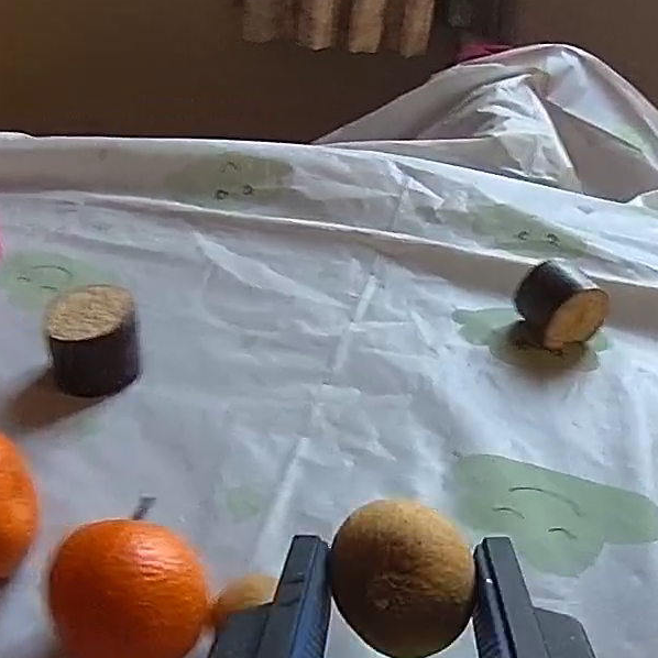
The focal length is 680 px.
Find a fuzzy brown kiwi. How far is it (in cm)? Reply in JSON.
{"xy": [404, 593], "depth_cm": 10.7}
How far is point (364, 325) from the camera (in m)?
0.275
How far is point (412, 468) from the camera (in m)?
0.214
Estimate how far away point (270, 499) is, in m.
0.197
